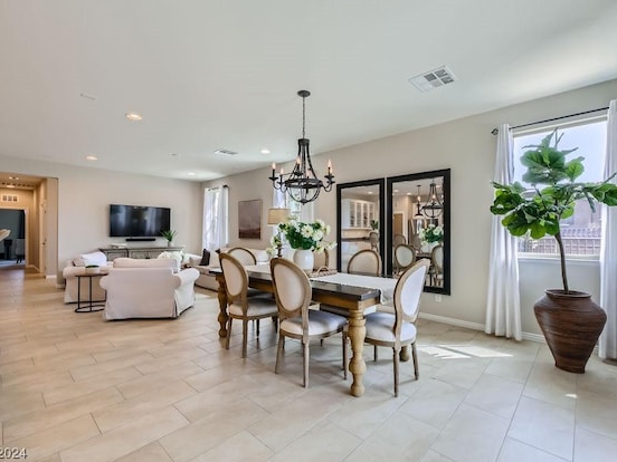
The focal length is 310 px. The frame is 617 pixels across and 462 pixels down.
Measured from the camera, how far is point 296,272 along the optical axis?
8.15 feet

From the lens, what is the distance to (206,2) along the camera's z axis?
2.10 m

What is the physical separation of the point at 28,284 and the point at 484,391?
9.14 meters

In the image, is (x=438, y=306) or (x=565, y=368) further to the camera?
(x=438, y=306)

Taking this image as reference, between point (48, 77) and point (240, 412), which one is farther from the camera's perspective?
point (48, 77)

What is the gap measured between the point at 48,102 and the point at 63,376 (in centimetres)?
313

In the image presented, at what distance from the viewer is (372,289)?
2540 millimetres

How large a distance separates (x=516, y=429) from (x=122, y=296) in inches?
183

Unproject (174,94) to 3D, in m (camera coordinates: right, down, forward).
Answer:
(-1.49, -1.54, 3.53)

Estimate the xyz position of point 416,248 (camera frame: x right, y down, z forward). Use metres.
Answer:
(1.60, 0.25, 4.49)

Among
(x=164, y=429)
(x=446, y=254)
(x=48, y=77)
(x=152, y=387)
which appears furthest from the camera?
(x=446, y=254)

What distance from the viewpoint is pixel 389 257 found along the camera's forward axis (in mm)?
4843

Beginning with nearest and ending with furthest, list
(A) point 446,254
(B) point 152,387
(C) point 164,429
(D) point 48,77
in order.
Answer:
(C) point 164,429 < (B) point 152,387 < (D) point 48,77 < (A) point 446,254

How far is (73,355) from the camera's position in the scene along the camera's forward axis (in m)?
3.22

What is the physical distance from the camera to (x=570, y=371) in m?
2.69

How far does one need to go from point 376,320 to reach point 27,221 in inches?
523

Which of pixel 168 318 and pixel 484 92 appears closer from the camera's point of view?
pixel 484 92

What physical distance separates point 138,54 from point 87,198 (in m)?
6.54

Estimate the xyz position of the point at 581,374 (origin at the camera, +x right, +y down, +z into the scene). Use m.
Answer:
(2.43, 1.27, 2.65)

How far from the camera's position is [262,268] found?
392 centimetres

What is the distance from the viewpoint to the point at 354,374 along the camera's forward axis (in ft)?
7.87

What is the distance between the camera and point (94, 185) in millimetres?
7959

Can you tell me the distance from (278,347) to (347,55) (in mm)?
2643
